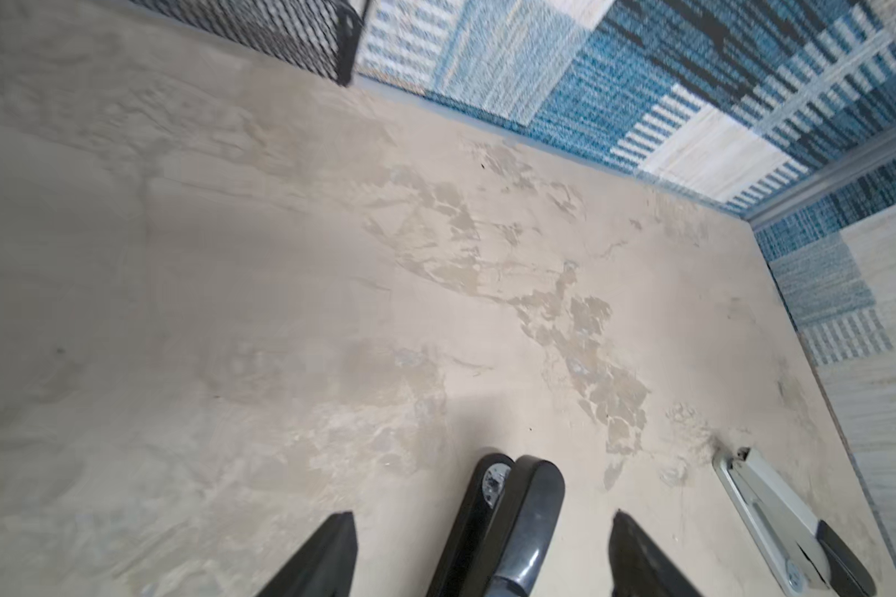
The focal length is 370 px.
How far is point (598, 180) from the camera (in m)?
0.473
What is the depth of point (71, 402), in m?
0.170
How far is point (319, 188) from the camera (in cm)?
27.0
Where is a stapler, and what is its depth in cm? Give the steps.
Location: (809, 557)
Endpoints: (761, 552), (812, 510)
Span in pixels = √((812 − 761)² + (552 − 510)²) = 66 px
Real span ≈ 6.5 cm
Depth = focal length × real span ÷ span in pixels = 370 × 6.5 ÷ 66 = 36.4 cm
